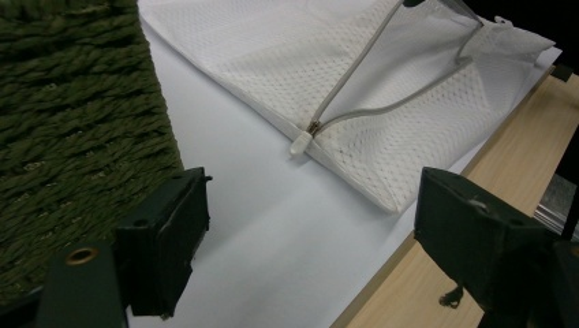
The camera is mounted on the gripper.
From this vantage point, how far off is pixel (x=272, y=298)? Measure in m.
0.154 m
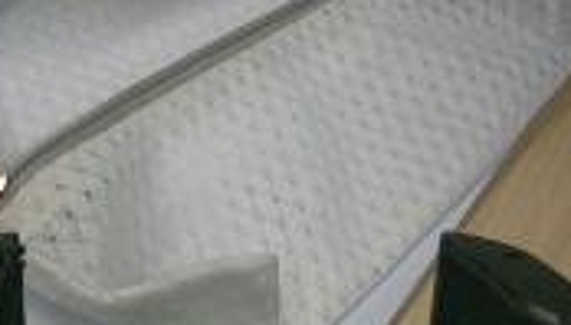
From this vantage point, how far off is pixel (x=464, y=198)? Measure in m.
0.223 m
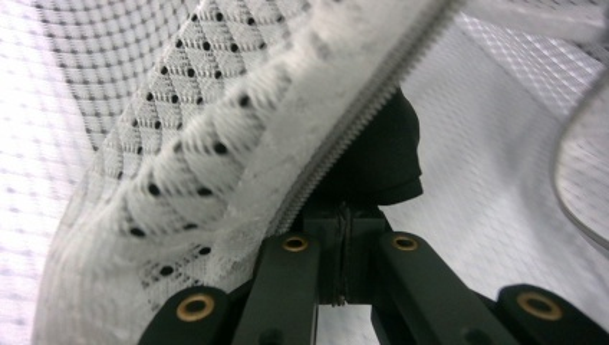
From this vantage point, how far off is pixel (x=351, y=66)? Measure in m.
0.067 m
